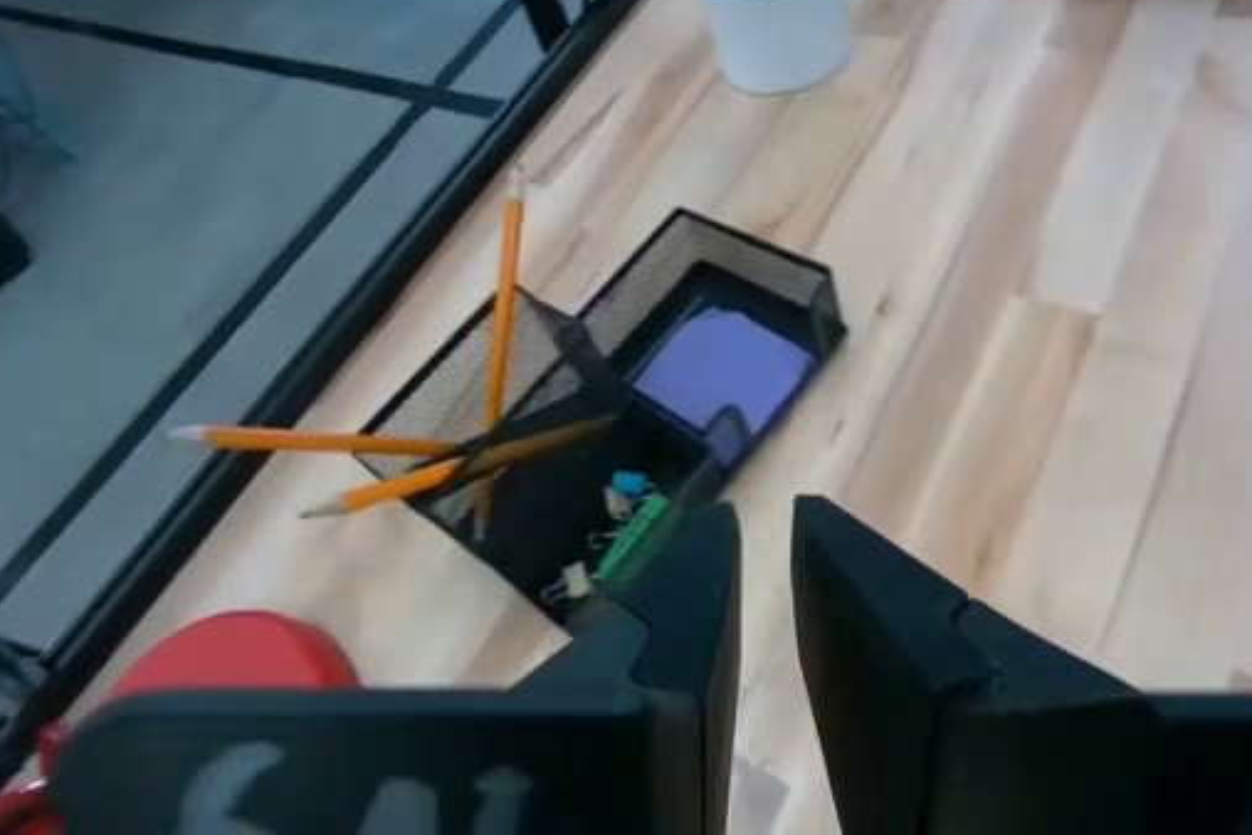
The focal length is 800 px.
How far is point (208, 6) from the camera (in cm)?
285.8
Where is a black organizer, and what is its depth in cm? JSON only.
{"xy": [700, 268], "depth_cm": 45.0}
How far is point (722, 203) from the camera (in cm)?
50.0
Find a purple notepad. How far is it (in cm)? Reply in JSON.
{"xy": [727, 364], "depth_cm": 42.1}
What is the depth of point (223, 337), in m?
1.877
